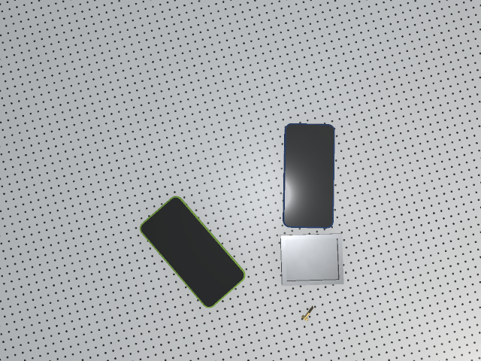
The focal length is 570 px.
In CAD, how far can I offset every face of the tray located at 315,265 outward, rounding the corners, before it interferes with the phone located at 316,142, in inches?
0.3
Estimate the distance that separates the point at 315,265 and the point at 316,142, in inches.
6.6
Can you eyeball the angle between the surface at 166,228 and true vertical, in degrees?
90
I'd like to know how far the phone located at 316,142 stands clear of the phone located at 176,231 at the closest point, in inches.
3.2
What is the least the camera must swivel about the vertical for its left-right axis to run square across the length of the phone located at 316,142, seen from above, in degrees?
2
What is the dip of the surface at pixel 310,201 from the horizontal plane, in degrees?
0
